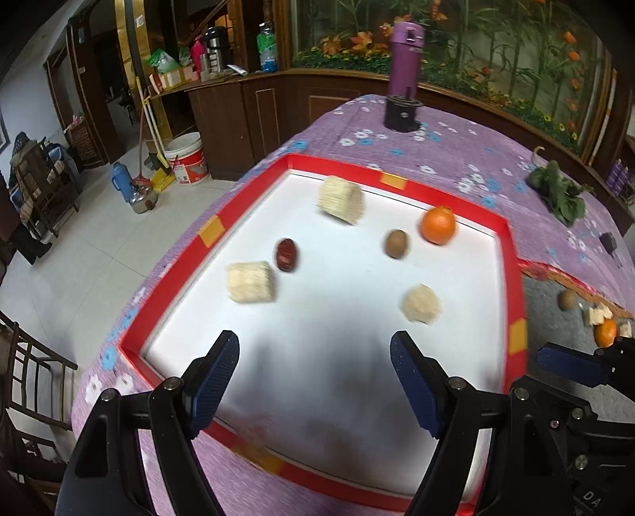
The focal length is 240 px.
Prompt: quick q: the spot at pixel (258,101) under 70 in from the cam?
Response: yes

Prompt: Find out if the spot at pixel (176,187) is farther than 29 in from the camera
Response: yes

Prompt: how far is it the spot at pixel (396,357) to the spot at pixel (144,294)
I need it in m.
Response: 0.203 m

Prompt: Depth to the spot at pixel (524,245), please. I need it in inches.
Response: 8.3 in

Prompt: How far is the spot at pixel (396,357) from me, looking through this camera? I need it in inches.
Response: 4.1 in

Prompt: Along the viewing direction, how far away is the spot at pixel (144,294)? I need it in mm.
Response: 177 mm

